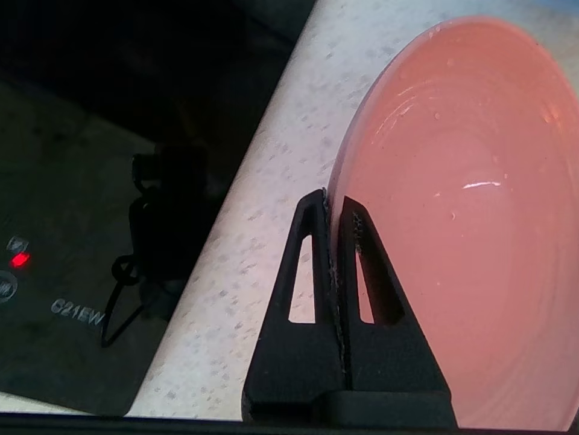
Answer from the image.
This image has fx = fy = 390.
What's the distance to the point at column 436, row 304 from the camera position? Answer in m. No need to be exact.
0.18 metres
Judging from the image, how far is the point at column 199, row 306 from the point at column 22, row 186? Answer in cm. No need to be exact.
9 centimetres
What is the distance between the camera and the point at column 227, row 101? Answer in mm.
187 millimetres
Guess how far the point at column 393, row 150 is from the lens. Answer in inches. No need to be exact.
7 inches
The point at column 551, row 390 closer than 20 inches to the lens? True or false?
true
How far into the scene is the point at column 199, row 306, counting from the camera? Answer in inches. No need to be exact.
8 inches
